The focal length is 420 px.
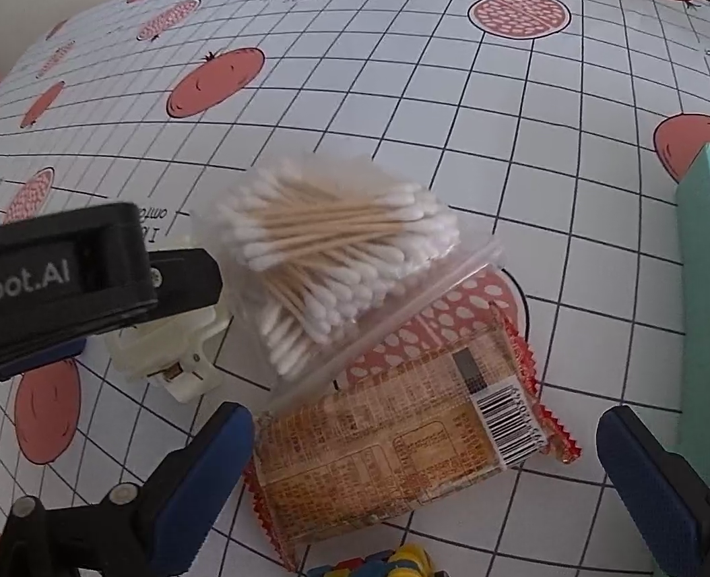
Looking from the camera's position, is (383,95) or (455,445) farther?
(383,95)

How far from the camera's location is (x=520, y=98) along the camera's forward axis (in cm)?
17.2

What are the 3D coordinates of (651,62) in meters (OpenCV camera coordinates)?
(0.165, -0.133, 0.167)

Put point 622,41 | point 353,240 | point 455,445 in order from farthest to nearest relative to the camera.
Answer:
point 622,41 > point 353,240 > point 455,445

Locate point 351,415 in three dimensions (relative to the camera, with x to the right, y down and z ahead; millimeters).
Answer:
(-2, 36, 114)

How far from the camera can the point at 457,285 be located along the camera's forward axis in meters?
0.13

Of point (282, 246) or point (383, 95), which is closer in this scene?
point (282, 246)

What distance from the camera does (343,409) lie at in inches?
4.54

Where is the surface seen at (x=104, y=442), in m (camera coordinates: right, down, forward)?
(-0.113, 0.066, 0.150)

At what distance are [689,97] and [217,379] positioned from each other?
0.27 meters

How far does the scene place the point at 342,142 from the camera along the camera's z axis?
18.2 cm

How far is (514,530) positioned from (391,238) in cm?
10.1

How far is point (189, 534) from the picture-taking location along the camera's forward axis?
70 mm

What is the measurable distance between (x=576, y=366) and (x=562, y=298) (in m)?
0.03

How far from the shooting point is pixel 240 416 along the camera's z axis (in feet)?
0.33

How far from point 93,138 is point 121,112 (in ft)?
0.09

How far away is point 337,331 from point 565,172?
113mm

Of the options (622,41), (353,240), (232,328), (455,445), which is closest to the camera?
(455,445)

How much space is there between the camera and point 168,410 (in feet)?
0.49

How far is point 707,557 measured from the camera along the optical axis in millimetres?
38

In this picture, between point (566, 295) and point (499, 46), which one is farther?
point (499, 46)

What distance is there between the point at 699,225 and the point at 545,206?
0.203ft

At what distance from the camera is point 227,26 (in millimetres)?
263
